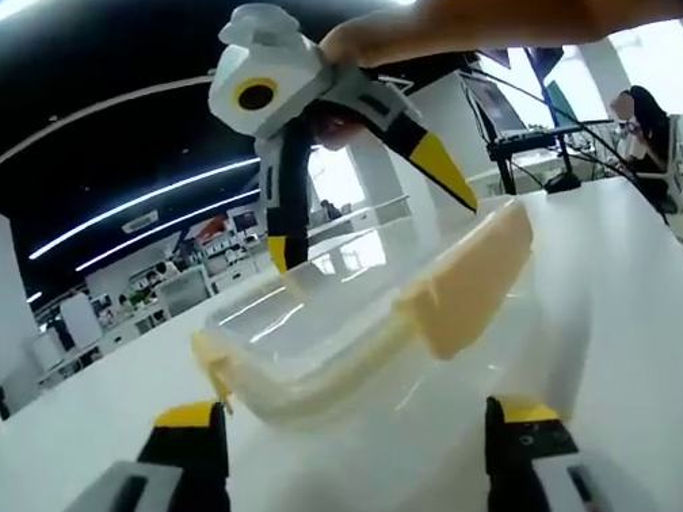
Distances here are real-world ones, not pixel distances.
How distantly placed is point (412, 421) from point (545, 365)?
0.257 ft

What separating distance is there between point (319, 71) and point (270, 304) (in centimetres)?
15.6

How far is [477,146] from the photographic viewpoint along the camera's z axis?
4110mm

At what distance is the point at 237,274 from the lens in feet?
7.78

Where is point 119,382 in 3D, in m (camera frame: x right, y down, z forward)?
(-0.418, 0.228, 0.375)

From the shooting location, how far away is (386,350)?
0.237 ft

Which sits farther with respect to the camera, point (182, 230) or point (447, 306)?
point (182, 230)

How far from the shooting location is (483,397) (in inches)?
4.71

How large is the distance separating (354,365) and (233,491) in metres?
0.12

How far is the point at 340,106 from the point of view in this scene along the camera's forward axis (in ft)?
0.60

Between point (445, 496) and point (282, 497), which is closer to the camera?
point (445, 496)

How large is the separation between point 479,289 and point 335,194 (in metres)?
5.44

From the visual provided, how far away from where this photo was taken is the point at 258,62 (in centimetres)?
14.2

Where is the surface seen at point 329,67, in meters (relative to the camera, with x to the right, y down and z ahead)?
(-0.009, -0.135, 0.173)

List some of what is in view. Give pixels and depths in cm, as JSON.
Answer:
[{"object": "box", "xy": [359, 354], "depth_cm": 7.1}]

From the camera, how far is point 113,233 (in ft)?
14.03

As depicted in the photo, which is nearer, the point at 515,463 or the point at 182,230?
the point at 515,463

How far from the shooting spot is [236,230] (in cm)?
510.3
